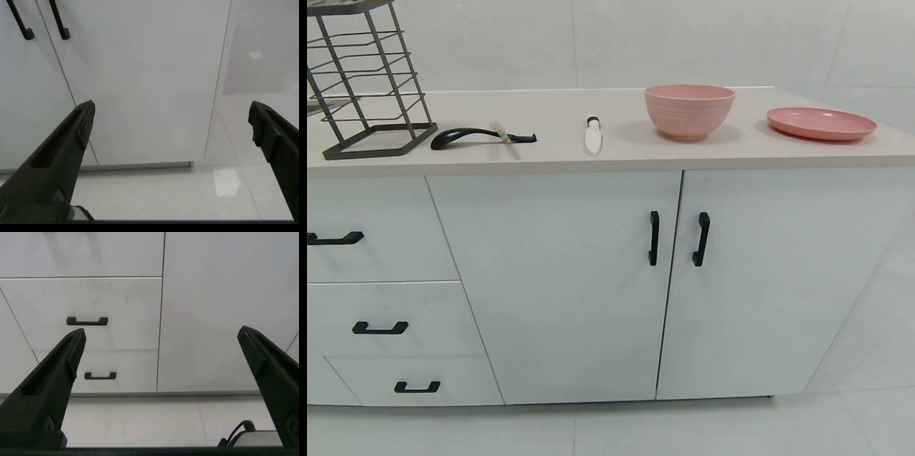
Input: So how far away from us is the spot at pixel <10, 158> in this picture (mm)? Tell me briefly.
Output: 740 mm from the camera.
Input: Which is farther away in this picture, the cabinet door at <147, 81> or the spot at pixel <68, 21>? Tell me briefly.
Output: The cabinet door at <147, 81> is more distant.
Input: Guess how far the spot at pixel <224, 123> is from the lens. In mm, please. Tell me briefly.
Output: 965 mm or so.
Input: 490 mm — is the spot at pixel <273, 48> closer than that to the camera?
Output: No.
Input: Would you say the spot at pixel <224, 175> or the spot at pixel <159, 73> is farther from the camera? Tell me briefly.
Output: The spot at pixel <224, 175> is the more distant one.
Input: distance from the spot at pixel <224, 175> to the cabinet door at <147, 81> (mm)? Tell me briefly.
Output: approx 512 mm
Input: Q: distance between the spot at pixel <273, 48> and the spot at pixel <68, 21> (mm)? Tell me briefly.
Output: 1018 mm
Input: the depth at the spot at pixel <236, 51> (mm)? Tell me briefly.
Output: 1043 mm or so.
